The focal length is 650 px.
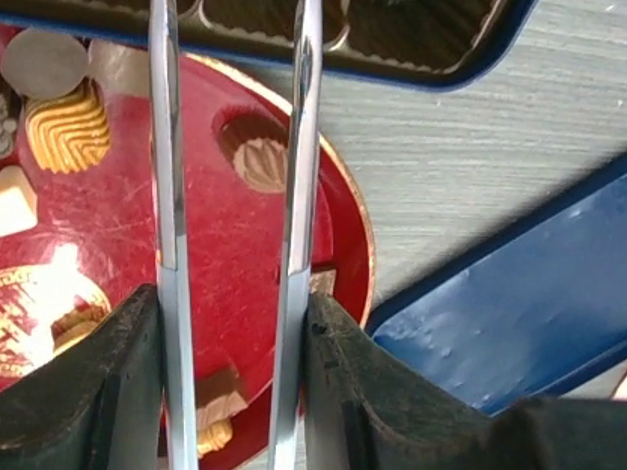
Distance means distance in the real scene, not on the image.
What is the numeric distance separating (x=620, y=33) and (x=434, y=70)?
0.13 meters

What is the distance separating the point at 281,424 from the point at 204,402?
0.691 ft

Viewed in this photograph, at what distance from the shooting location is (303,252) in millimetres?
124

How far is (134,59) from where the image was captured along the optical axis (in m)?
0.21

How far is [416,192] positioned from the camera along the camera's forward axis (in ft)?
1.01

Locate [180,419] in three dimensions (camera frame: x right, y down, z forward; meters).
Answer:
(-0.028, 0.038, 0.133)

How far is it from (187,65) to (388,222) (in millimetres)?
134

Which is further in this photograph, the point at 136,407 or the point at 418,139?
the point at 418,139

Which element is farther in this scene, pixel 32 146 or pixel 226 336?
pixel 226 336

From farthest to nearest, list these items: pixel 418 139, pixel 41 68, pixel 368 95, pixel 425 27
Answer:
pixel 418 139 > pixel 368 95 > pixel 425 27 > pixel 41 68

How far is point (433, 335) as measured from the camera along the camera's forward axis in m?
0.38

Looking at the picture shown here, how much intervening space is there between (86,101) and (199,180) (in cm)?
6.5

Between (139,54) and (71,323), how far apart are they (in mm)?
135

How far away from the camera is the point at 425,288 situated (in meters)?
0.35

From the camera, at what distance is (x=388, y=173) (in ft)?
0.96

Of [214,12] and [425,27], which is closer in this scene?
[214,12]

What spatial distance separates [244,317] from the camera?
318mm

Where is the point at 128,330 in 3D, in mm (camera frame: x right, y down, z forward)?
(-32, 16, 110)

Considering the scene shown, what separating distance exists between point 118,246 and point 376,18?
136 mm

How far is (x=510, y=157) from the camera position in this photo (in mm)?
314

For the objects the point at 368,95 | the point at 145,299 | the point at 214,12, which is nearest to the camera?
the point at 145,299

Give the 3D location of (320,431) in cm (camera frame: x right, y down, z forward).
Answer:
(0.1, 3.2, 10.7)

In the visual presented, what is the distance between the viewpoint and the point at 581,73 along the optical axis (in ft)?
0.96
